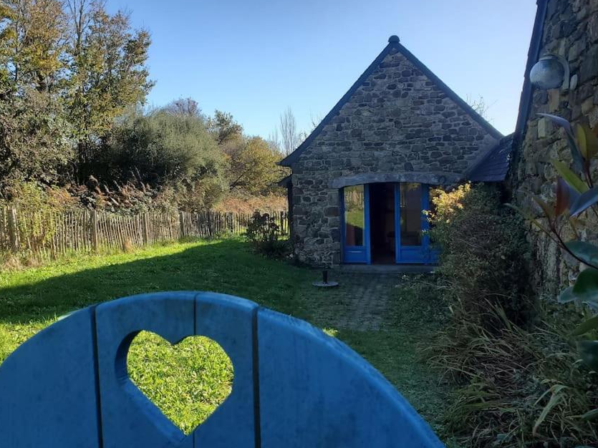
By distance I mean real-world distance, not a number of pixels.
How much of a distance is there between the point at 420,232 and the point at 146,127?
14.7 meters

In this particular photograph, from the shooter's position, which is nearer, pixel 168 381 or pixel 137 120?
pixel 168 381

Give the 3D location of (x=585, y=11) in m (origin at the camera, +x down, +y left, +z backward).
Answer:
(-1.76, -2.37, -3.71)

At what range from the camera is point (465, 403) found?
3.39 m

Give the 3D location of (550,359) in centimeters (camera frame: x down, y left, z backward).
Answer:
(95, -176, -314)

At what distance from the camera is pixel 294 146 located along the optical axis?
4327 centimetres

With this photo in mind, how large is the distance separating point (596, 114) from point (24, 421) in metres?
4.04

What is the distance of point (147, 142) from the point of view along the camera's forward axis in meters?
21.0

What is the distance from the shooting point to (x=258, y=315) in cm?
105

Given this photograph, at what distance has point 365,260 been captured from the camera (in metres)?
12.1

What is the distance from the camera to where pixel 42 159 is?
47.6 ft

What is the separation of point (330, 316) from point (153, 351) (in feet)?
10.3

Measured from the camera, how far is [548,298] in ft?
13.5

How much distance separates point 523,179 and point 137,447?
5.66 meters

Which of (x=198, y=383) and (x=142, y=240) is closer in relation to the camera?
(x=198, y=383)

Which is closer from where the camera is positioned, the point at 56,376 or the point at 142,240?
the point at 56,376

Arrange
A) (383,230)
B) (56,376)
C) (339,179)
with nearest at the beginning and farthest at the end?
(56,376), (339,179), (383,230)

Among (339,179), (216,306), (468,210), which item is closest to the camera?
(216,306)

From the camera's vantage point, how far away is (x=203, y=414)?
3624 mm

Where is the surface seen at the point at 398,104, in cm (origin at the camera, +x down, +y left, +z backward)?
(-303, -253, -1140)

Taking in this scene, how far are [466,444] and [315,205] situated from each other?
9231 millimetres

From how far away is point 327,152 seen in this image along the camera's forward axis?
1183cm

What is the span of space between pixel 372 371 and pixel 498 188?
278 inches
